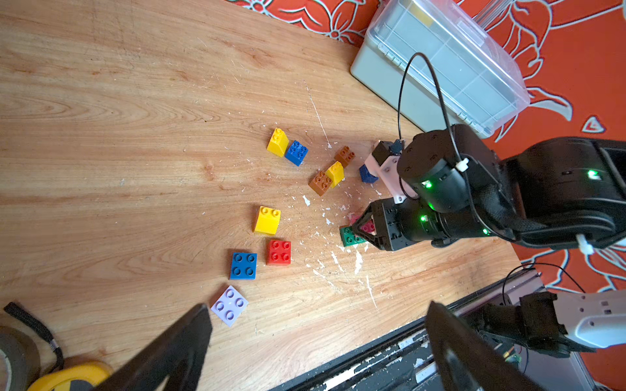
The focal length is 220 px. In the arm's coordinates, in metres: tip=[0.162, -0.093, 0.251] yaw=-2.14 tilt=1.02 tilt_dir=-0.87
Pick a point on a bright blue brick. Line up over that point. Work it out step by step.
Bright blue brick: at (244, 259)
Spot straight below the gripper: (241, 311)
Error right in the picture ~ -0.003 m
Error up in the picture ~ 0.059 m
Picture right, in the arm's axes = (cos(yaw), sin(yaw)) = (cos(-2.14), sin(-2.14)) = (-0.539, -0.842)
Picture up, in the arm's axes = (-sin(yaw), cos(yaw)) = (0.842, -0.539)
Move = error right * picture right + error up * picture up = -0.003 * (-0.539, -0.842) + 0.059 * (0.842, -0.539) = (0.051, -0.029) m
Goal = tip + move = (0.162, -0.093) + (0.051, -0.029) = (0.213, -0.122) m
Distance to move = sqrt(0.051**2 + (-0.029)**2) = 0.059 m
Already lined up (within 0.02 m)? 0.059 >= 0.02, so no
